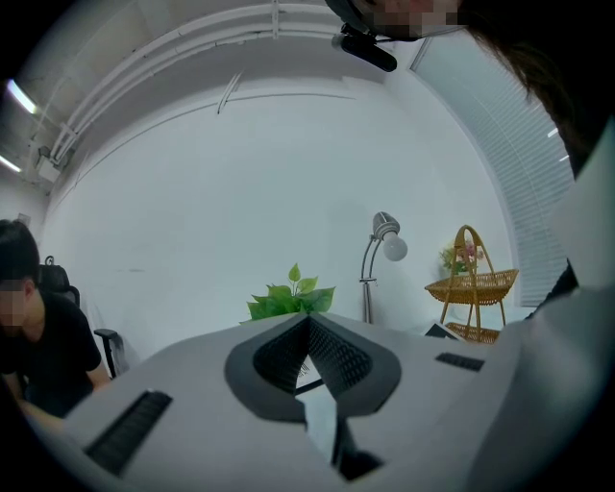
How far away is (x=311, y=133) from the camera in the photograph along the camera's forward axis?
0.63 m

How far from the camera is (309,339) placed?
0.10 metres

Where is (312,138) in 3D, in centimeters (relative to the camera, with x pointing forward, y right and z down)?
(62.1, 2.9, -51.0)

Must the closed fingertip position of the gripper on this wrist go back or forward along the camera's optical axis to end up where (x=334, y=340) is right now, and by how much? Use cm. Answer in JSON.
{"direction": "back", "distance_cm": 4.2}

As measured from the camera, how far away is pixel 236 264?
0.48 m

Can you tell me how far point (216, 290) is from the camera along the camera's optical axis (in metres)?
0.46

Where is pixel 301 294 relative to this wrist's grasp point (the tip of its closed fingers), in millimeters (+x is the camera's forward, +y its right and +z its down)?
(220, -21, 69)

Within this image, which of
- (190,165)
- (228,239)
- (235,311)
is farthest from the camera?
(190,165)

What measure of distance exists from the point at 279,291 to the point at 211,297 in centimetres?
32.8

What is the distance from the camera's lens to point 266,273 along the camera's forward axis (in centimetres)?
48.6

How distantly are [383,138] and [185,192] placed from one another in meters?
1.06

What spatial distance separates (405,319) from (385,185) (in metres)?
0.58

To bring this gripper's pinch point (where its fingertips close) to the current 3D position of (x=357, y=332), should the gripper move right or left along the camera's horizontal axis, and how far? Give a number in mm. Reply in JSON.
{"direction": "right", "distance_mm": 20}

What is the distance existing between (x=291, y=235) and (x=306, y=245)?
0.206 ft

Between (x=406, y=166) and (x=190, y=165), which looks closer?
(x=190, y=165)

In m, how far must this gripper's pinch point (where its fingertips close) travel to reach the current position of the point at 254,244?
0.44

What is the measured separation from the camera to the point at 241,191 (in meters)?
0.54

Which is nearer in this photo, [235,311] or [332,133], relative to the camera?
[235,311]

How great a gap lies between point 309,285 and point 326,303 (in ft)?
0.19

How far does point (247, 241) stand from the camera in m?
0.50

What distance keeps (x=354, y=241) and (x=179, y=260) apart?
694mm

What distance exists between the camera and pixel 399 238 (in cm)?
25.8

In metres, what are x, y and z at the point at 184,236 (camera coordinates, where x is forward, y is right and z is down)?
(0.486, -0.499, -0.024)

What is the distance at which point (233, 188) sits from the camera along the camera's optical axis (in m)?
0.54

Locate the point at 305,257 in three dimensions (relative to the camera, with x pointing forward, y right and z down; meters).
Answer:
(0.508, -0.006, 0.050)

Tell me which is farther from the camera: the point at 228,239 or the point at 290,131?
the point at 290,131

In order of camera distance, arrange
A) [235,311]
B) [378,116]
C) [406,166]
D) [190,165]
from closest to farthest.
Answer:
[235,311], [190,165], [406,166], [378,116]
